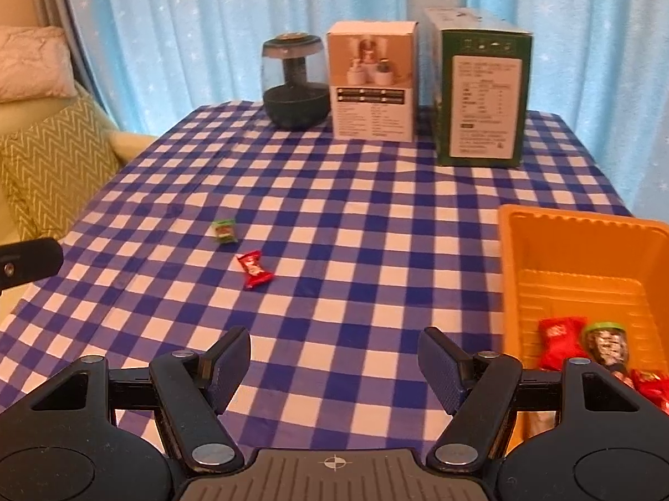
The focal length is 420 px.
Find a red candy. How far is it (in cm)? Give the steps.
Pixel: (256, 276)
Opposite edges: (250, 252), (260, 284)
Apparent size = sqrt((260 - 250)^2 + (284 - 252)^2) = 34 px
True size ≈ 3.6 cm
Depth = focal length * true size / apparent size = 420 * 3.6 / 34 = 44.5 cm
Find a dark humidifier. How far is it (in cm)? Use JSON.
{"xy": [294, 58], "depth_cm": 68.3}
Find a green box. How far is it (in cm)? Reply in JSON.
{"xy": [475, 71], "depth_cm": 50.1}
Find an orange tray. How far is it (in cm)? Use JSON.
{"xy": [626, 271], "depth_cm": 38.0}
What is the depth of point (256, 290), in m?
0.43
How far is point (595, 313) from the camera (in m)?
0.36
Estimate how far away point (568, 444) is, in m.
0.05
